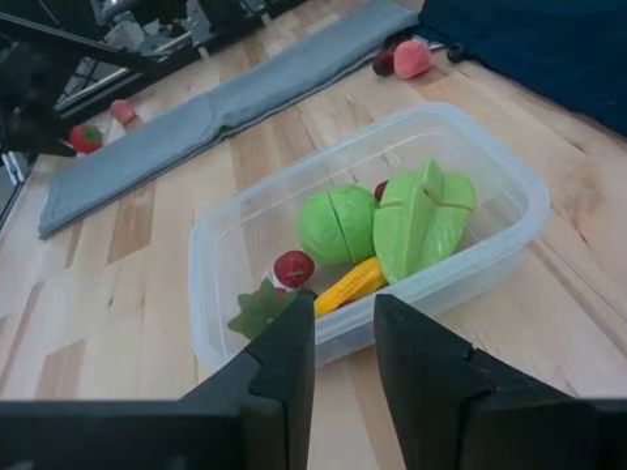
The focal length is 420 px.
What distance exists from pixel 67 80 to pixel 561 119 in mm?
620

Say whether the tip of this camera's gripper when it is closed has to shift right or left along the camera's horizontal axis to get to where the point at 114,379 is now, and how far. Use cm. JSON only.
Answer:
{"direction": "left", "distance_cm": 14.0}

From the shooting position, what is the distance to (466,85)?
342 mm

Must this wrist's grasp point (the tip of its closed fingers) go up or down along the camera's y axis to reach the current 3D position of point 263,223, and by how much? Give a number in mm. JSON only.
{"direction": "up", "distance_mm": 26}

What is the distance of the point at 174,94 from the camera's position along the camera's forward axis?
59.2cm

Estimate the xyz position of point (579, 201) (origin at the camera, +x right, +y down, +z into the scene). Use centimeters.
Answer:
(14.4, -1.8, 23.2)

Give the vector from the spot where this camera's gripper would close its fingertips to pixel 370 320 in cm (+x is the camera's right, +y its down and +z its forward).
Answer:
(1.6, 1.8, 7.5)

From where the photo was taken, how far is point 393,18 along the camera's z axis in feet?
1.448

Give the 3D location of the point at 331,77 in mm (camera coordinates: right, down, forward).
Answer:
(18, -163, 439)

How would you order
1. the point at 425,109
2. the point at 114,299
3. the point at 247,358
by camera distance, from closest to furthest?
the point at 247,358, the point at 425,109, the point at 114,299

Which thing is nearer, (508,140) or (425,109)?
(425,109)

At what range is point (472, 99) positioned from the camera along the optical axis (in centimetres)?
32.8

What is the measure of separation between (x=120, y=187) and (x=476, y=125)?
36.2cm

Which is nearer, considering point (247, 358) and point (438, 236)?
point (247, 358)

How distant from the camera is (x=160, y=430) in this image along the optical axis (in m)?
0.035

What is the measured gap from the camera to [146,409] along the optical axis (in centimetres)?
3.5

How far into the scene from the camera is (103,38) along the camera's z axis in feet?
2.130

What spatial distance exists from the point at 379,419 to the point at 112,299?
9.43 inches

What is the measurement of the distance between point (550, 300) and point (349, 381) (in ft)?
0.341

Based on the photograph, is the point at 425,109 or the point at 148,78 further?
the point at 148,78

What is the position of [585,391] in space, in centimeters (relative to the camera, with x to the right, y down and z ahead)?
(11.0, 6.3, 17.2)

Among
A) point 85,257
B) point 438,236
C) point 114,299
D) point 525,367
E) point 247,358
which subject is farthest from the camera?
point 85,257

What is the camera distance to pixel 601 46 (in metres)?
0.300

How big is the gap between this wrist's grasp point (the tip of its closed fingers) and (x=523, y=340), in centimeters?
12.5

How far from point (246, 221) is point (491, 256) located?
0.151 metres

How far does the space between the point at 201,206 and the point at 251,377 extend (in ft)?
1.069

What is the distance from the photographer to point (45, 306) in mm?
366
